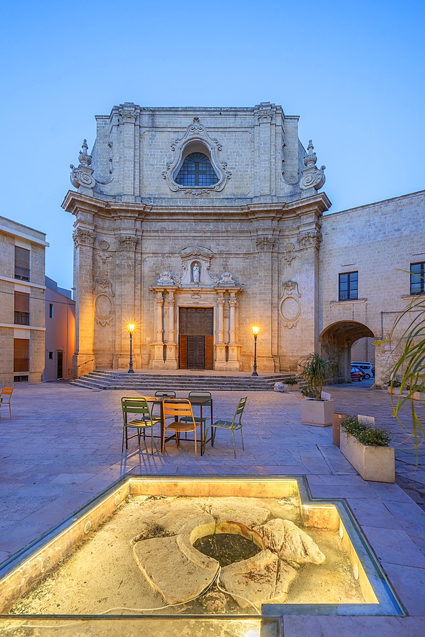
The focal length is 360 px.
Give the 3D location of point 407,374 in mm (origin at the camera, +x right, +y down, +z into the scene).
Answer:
(859, 248, 1592)

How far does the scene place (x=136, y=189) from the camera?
809 inches

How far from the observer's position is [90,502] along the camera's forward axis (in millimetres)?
3691

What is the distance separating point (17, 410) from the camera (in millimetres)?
9891

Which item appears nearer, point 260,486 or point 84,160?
point 260,486

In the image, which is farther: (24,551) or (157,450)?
(157,450)

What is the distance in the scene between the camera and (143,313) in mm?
20125

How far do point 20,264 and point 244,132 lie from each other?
14.5 metres

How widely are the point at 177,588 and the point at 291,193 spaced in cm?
2005

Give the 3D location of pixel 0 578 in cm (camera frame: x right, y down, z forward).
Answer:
(-148, 181, 252)

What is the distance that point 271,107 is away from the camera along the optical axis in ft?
66.7

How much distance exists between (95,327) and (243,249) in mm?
9239

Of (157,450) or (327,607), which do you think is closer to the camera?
(327,607)

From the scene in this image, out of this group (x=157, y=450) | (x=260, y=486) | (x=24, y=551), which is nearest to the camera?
(x=24, y=551)

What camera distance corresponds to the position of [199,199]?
20.8 m

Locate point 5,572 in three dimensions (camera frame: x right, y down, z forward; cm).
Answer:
(-148, 182, 259)

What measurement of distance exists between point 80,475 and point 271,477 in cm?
241

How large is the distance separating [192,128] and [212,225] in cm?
592

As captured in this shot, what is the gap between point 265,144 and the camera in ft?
66.5

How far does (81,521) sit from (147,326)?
669 inches

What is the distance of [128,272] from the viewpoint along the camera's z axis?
1978 cm

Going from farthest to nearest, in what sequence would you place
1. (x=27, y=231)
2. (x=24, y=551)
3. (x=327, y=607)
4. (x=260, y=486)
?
1. (x=27, y=231)
2. (x=260, y=486)
3. (x=24, y=551)
4. (x=327, y=607)

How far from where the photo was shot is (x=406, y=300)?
51.9 ft
